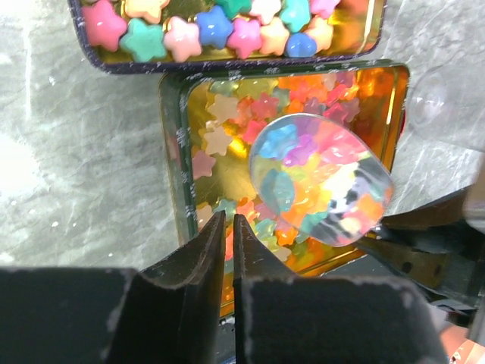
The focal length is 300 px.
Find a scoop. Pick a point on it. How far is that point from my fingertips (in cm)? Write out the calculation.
Where the fingertips would meet: pixel (229, 219), depth ~ 14.9 cm
Scoop: pixel (317, 176), depth ~ 17.6 cm
Forward = object depth - fingertip depth = 17.6 - 14.9 = 2.7 cm
Right of the fingertips ~ 5.1 cm
Down from the fingertips ~ -2.2 cm
Total distance = sqrt(forward**2 + right**2 + down**2) = sqrt(2.7**2 + 5.1**2 + (-2.2)**2) = 6.2 cm
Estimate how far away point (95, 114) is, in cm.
17.7
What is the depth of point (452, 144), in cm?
37.9
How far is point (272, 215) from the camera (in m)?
0.262
